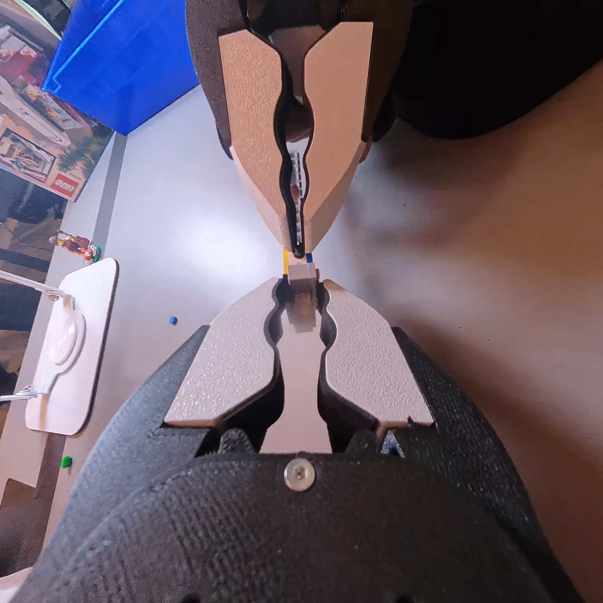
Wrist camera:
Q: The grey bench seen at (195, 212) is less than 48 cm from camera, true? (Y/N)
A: Y
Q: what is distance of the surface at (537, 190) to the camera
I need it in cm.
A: 14.3 cm
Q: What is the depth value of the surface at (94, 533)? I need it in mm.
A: 42 mm
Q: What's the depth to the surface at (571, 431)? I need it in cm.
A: 11.5 cm
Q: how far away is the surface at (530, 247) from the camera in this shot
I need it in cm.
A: 13.8 cm
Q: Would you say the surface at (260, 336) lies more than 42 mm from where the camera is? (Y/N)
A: Y
